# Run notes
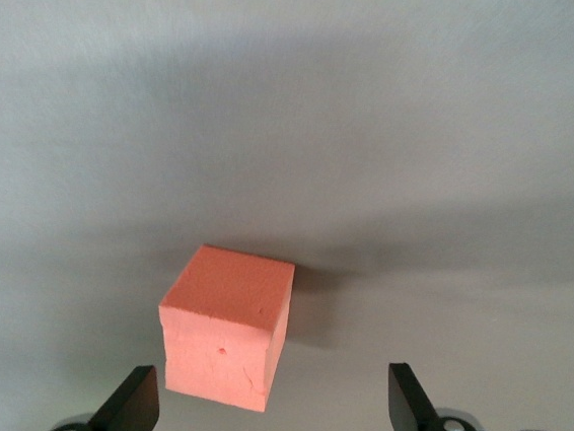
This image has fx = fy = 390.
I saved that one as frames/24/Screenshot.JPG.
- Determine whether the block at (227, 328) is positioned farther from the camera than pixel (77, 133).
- No
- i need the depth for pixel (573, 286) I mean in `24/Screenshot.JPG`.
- About 206 millimetres
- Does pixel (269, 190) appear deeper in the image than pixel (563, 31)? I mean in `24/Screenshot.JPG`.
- Yes
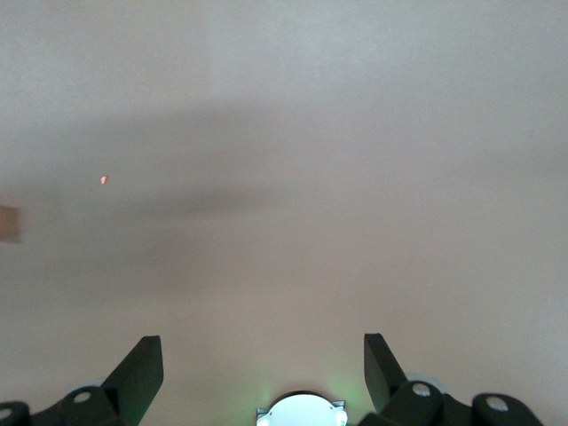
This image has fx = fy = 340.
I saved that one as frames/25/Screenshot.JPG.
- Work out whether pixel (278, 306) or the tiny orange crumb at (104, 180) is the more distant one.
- Pixel (278, 306)
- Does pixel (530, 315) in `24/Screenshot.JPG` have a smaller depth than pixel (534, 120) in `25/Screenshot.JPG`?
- Yes
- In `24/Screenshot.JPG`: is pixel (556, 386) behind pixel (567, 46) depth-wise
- Yes
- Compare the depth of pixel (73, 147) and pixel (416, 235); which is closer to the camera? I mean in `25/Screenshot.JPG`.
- Pixel (73, 147)
